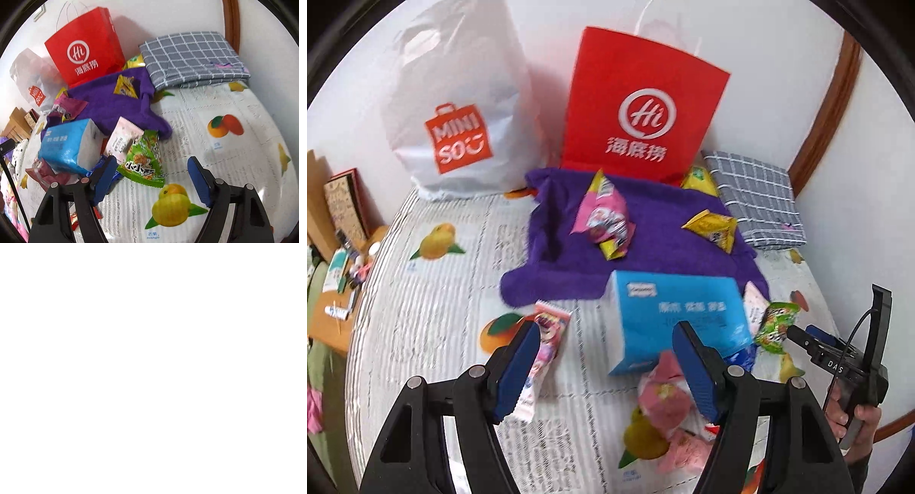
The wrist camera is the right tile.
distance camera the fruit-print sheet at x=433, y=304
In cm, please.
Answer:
20.8 cm
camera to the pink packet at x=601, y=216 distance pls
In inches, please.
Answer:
9.7 in
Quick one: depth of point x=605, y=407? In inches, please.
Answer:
7.6 in
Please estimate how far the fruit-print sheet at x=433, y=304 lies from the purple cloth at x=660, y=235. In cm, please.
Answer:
32.8 cm
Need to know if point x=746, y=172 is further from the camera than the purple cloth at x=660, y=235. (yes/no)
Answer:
Yes
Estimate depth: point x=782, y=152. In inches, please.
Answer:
19.3 in
